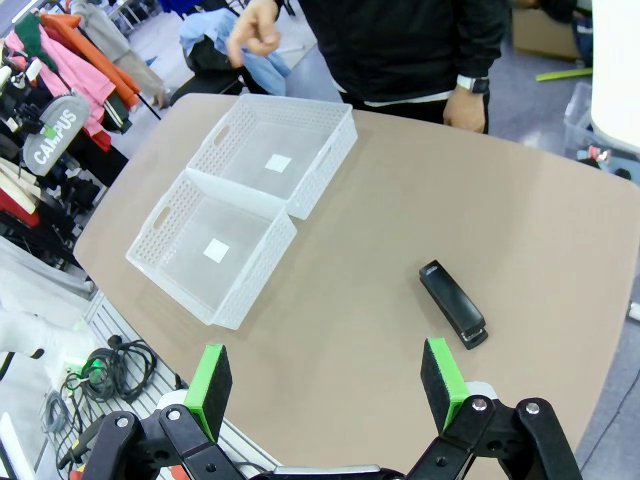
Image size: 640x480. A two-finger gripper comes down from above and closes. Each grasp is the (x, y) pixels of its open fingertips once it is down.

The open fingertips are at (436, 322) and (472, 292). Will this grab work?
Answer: Yes

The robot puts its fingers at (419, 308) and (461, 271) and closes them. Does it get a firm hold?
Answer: Yes

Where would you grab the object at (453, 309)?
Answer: [[432, 314], [468, 289]]

